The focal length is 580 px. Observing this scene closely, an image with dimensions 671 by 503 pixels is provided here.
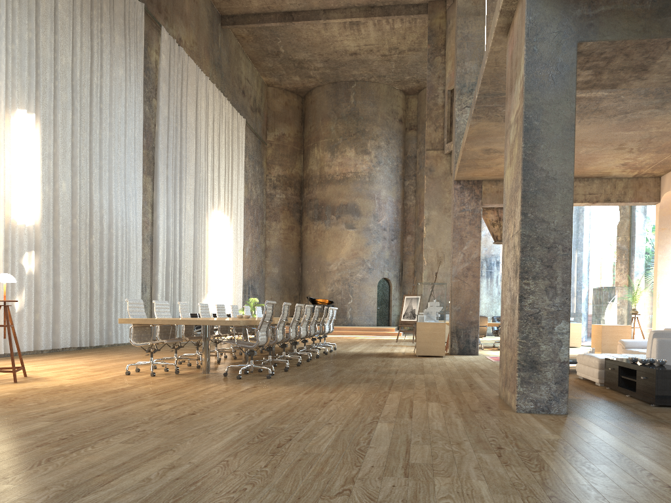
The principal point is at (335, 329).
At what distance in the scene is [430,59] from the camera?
19588 millimetres

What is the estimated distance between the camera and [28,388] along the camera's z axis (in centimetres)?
621

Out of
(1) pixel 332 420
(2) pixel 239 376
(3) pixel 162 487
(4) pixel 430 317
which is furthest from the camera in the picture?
(4) pixel 430 317

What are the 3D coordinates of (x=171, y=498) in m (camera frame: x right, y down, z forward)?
(-0.75, 0.77, 2.63)

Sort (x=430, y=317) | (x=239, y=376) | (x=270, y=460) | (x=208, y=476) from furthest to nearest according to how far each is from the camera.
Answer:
(x=430, y=317), (x=239, y=376), (x=270, y=460), (x=208, y=476)

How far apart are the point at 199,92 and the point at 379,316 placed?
12.9 m

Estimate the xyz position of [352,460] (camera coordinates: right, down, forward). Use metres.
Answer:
(0.10, 0.77, 3.36)

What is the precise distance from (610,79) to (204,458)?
212 inches

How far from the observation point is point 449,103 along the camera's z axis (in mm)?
19280

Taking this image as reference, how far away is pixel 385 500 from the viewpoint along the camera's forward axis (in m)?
2.66

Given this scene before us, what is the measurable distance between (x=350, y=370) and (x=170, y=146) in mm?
10713

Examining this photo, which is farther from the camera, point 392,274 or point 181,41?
point 392,274

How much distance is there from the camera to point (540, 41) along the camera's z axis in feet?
16.6

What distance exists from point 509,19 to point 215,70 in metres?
16.8

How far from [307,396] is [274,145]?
23.5m

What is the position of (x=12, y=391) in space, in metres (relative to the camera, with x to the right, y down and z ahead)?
(-3.34, 0.65, 5.95)

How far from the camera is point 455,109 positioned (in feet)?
41.8

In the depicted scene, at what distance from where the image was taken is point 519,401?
5.15m

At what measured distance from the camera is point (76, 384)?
661 centimetres

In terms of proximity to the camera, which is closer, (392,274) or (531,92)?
(531,92)

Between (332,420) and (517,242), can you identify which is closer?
(332,420)

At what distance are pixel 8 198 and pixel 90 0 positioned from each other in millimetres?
5441

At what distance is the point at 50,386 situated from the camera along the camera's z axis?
6.46m
